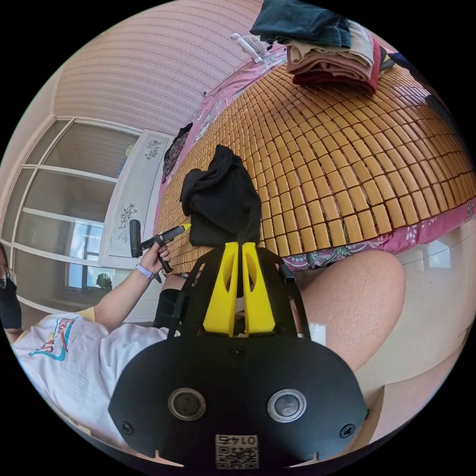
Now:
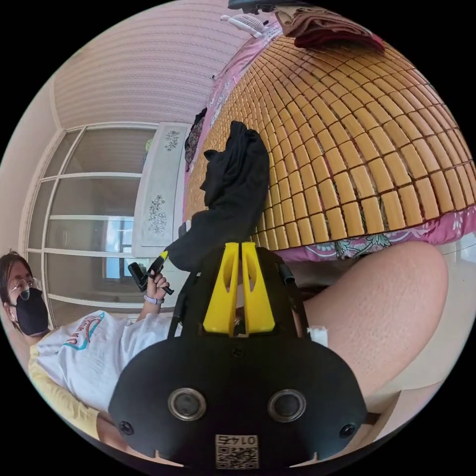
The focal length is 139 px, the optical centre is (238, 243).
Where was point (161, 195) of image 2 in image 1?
[134, 204]
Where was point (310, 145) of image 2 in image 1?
[290, 176]
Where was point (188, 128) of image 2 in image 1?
[170, 139]
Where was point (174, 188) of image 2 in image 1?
[148, 198]
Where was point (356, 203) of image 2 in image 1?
[324, 224]
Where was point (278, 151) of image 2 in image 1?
[262, 178]
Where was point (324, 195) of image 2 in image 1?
[299, 217]
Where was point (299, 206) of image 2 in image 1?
[277, 225]
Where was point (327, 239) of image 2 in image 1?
[300, 251]
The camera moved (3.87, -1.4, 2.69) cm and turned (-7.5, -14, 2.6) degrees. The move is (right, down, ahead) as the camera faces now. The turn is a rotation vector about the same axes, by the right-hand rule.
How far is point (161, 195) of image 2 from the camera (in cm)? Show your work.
Same point in image 1: (134, 204)
Lens distortion: too large to triangulate
Depth: about 137.6 cm
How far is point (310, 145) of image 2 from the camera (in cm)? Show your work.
Same point in image 1: (290, 176)
Lens distortion: too large to triangulate
Depth: about 17.0 cm
